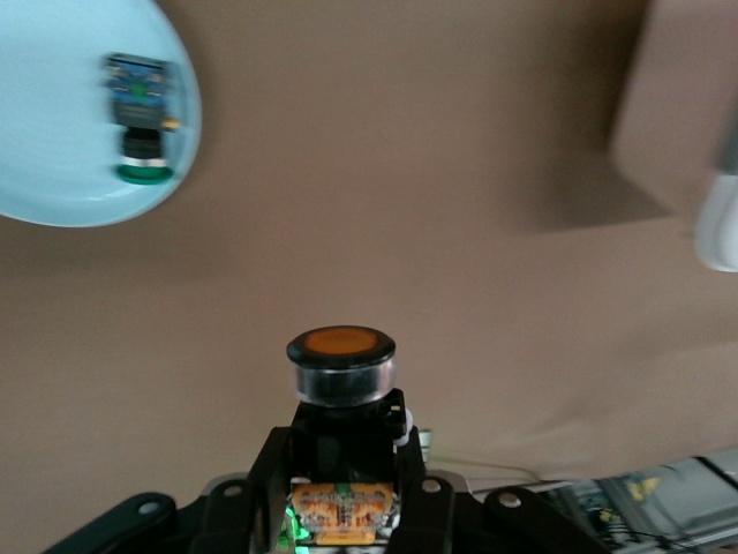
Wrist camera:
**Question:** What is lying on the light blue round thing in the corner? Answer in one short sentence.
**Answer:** A small circuit board module with a black cylindrical part and a green end is on the light blue plate.

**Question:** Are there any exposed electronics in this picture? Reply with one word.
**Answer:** Yes

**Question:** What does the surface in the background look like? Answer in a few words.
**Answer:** A plain, brownish-beige surface.

**Question:** Does the surface at [513, 248] appear closer to the camera than the point at [340, 356] in this picture?
**Answer:** No.

